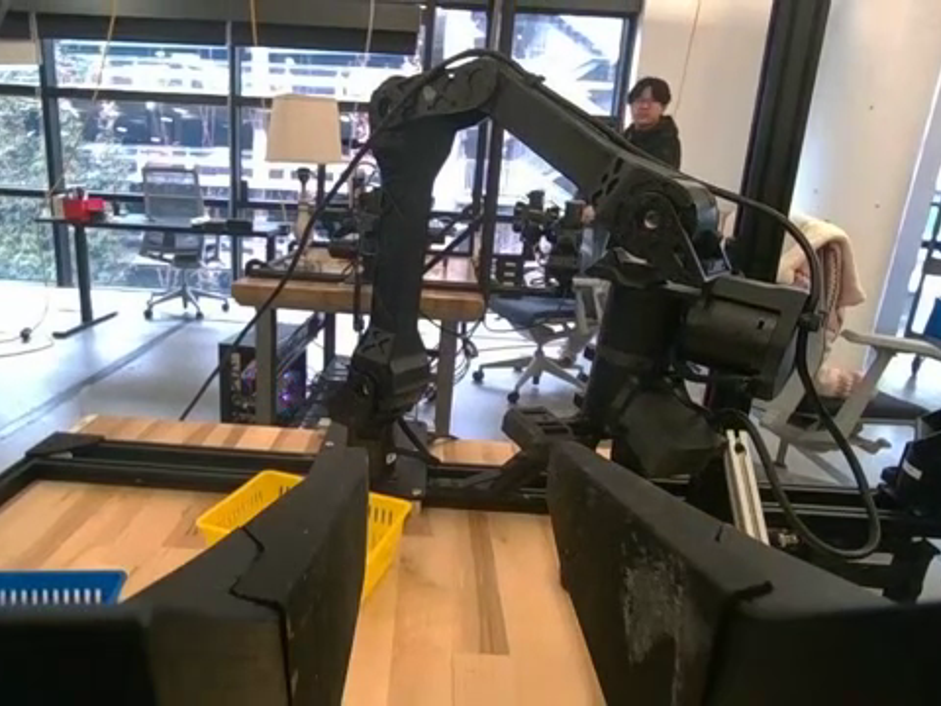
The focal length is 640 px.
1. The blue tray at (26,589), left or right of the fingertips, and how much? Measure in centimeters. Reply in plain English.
From here, 27.3 centimeters left.
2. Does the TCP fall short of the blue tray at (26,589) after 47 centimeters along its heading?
nope
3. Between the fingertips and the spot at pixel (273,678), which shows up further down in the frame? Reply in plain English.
In the frame, the spot at pixel (273,678) appears further down.
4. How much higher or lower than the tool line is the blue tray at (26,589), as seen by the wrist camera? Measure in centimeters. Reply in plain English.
It's 24.0 centimeters down.
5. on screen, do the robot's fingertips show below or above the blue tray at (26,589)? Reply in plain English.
The robot's fingertips appear above the blue tray at (26,589) in the 2D image.
